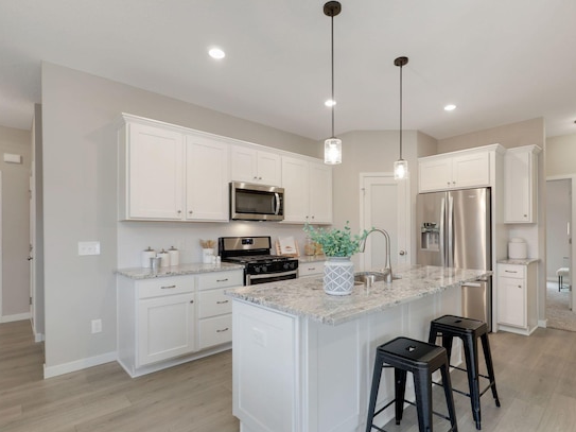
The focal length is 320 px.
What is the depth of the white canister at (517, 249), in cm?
429.3
